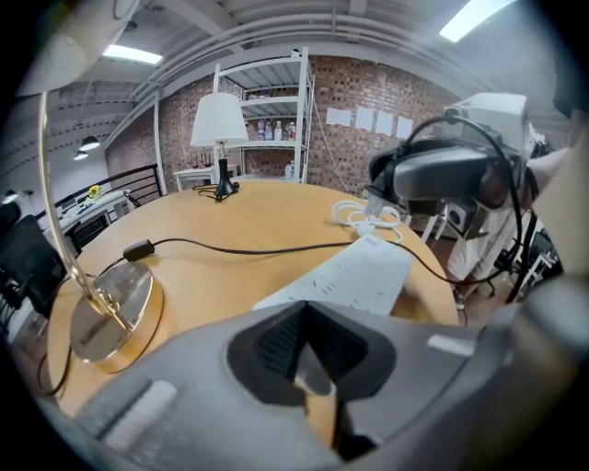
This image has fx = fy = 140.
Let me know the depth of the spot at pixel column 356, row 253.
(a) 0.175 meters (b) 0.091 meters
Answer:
a
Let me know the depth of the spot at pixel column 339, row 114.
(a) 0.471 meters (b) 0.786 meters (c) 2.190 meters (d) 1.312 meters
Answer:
d
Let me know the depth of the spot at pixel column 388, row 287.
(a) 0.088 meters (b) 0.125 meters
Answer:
b
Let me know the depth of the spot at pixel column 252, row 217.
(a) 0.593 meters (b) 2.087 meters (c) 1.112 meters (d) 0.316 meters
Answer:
d
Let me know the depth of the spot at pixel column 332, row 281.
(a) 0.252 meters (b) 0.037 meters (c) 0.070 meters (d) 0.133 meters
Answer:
d
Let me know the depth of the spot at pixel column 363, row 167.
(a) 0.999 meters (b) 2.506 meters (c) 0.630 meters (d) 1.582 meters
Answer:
d
